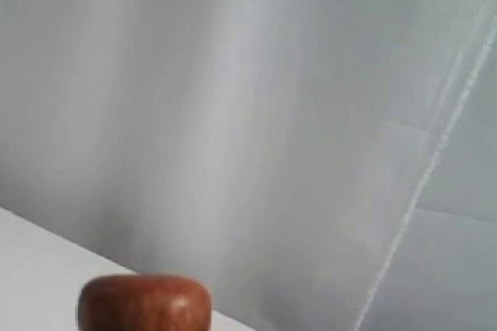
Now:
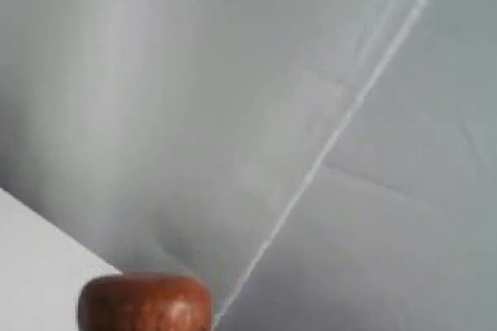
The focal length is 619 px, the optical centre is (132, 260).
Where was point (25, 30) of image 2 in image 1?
[140, 141]
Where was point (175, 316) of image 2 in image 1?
moved
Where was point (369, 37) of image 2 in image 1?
[442, 92]
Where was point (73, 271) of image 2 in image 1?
hidden
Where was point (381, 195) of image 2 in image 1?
[477, 224]
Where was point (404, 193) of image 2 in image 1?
out of view
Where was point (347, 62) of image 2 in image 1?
[426, 115]
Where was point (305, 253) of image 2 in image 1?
[412, 293]
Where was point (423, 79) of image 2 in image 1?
[495, 118]
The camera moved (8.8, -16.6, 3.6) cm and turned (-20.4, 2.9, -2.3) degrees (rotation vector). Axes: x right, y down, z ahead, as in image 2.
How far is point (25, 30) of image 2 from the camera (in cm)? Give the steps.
In image 1: (140, 141)
Lens distortion: small
With the camera's turn undone = (140, 141) rotated by (20.4, -2.9, 2.3) degrees = (118, -116)
Shift in y = -116 − 30 = -146 px
Pixels from centre = -116 − 260 = -376 px
Depth = (focal length × move down − pixels from centre × move ahead) ÷ shift = (619 × (-16.6) − (-376) × 3.6) ÷ (-146) = (-10275.4 − (-1353.6)) ÷ (-146) = -8921.8 ÷ (-146) = 61.1 cm
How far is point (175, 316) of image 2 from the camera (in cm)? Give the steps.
In image 1: it moved, so can't triangulate
Depth by eye ≈ 10.7 cm
